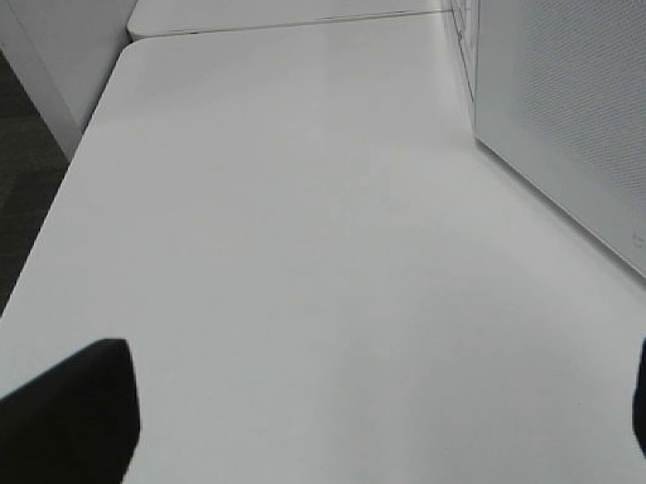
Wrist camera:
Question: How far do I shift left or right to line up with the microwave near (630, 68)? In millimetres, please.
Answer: right 141

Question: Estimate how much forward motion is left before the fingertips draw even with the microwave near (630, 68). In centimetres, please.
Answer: 25.7

